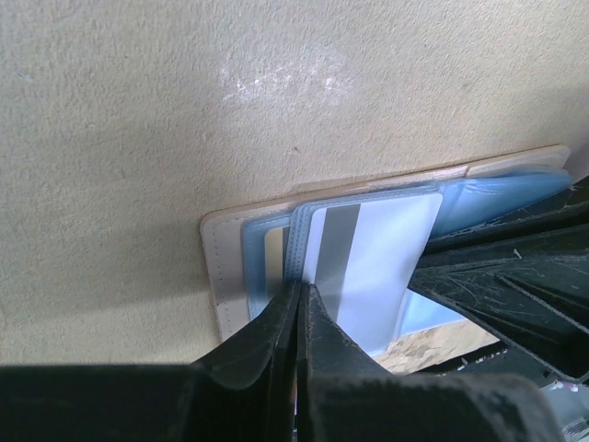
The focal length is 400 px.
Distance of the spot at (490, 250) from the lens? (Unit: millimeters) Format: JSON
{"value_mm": 147}
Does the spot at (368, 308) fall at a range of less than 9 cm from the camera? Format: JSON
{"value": false}
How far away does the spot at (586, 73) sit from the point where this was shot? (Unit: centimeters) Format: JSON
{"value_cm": 14.4}
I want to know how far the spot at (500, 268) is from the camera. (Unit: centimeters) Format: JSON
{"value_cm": 14.6}
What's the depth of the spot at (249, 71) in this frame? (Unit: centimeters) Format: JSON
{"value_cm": 10.1}
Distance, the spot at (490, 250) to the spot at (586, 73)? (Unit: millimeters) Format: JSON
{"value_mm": 78}
